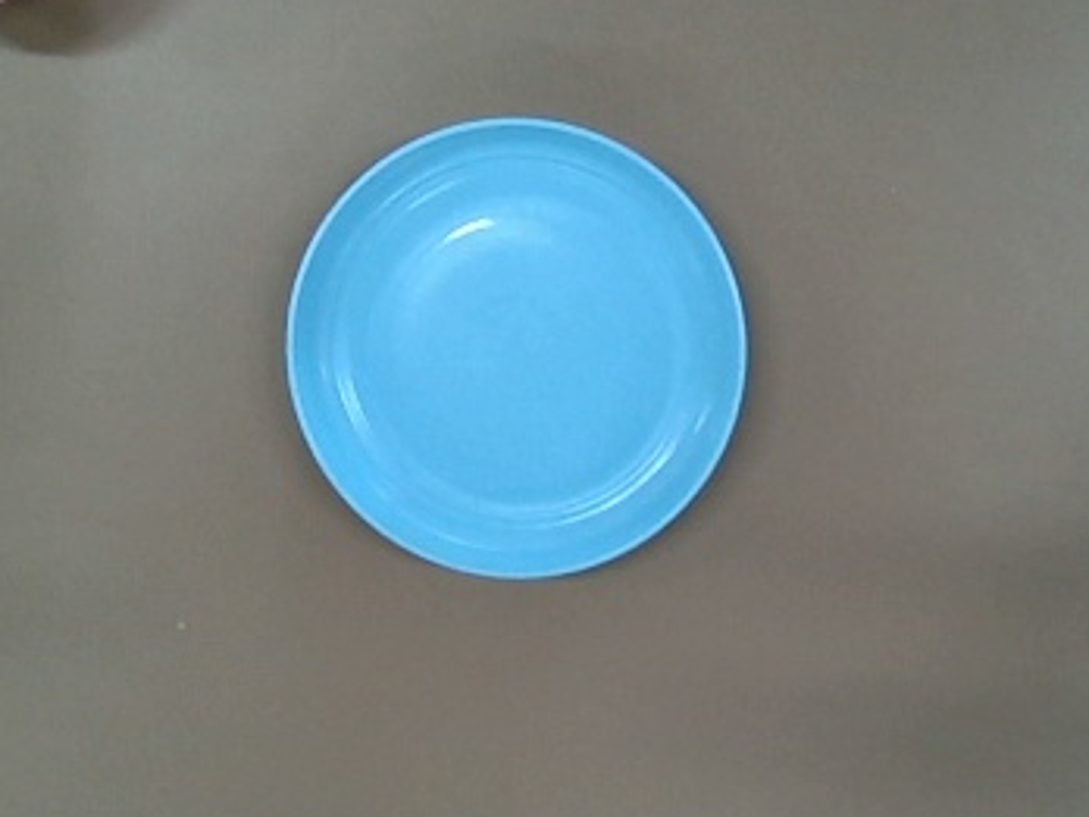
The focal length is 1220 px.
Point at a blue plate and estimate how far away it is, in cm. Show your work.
Pixel: (517, 352)
Edge pixels: (516, 120), (516, 577)
Span in the image = 577 - 120 = 457 px
True span ≈ 20.2 cm
Distance = focal length * true span / span in the image = 1220 * 20.2 / 457 = 53.9 cm
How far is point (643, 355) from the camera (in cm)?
54.3
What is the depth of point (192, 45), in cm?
52.9
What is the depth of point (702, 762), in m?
0.583
